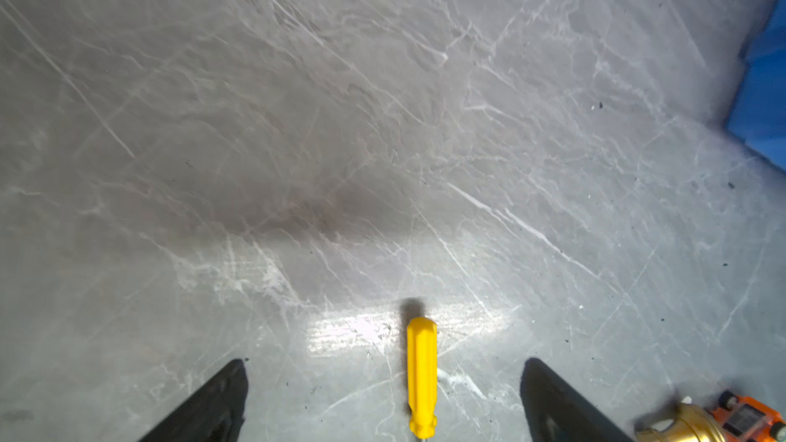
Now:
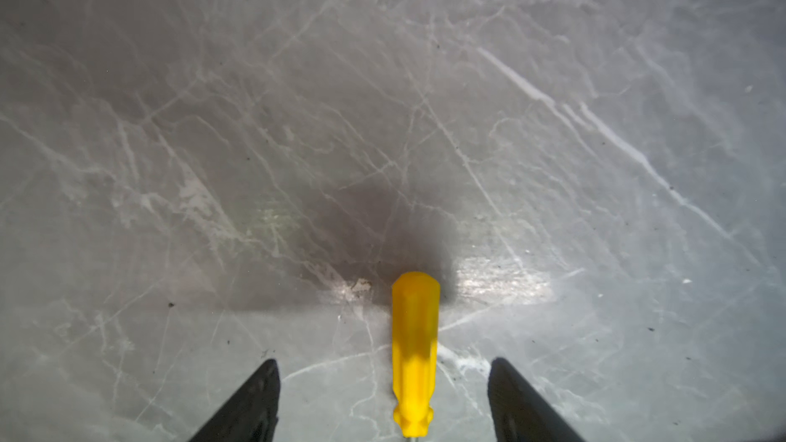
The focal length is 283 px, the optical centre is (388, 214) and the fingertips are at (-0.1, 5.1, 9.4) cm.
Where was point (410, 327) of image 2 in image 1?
[420, 352]
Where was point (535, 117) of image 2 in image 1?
[482, 218]
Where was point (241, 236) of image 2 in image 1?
[303, 304]
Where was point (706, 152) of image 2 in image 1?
[575, 230]
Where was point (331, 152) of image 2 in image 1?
[364, 245]
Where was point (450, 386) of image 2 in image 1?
[446, 399]
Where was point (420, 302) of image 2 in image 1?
[426, 336]
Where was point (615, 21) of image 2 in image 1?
[516, 167]
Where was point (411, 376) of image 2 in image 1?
[422, 388]
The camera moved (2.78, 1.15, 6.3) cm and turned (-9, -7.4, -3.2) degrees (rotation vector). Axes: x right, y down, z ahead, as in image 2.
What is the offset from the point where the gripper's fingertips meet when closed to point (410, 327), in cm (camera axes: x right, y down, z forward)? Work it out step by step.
Match in image 1: (420, 352)
Lens distortion: small
Corrected for the turn = (420, 352) rotated by (9, 7.4, 3.2) degrees = (448, 305)
Shift in x = 448 - 410 = 38 px
Pixels from centre = 448 - 388 = 60 px
Depth = (focal length × move right - pixels from centre × move ahead) / shift = (283 × 2.78 - 60 × 6.3) / 38 = (786.74 - 378) / 38 = 408.74 / 38 = 10.8 cm
Right of the camera ≈ 0.9 cm
Down from the camera ≈ 4.1 cm
Offset = (right, down, depth) - fingertips = (0.9, 4.1, 10.8) - (-0.1, 5.1, 9.4) = (1.0, -1.0, 1.4) cm
Is that point where the fingertips would close? no
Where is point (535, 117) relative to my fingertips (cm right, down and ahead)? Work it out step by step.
Match in image 1: (482, 218)
Lens distortion: small, but non-square pixels can throw off triangulation
Depth ≈ 10.0 cm
Right of the camera ≈ 5.2 cm
Down from the camera ≈ -3.2 cm
Offset = (right, down, depth) - fingertips = (5.2, -3.2, 10.0) - (-0.1, 5.1, 9.4) = (5.3, -8.3, 0.6) cm
Is that point where the fingertips would close? no
